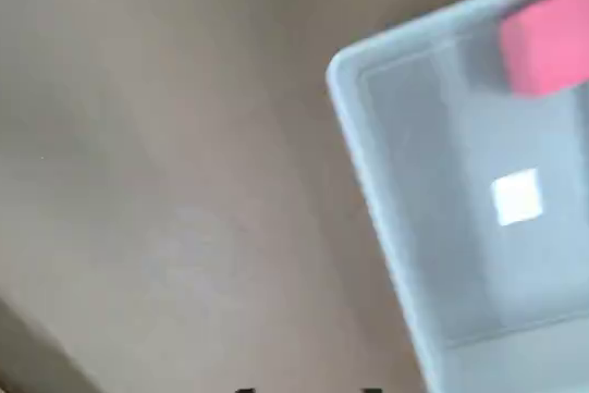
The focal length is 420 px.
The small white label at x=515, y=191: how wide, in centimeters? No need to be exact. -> approximately 4 cm
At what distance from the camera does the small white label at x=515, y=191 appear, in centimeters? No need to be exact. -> approximately 39 cm
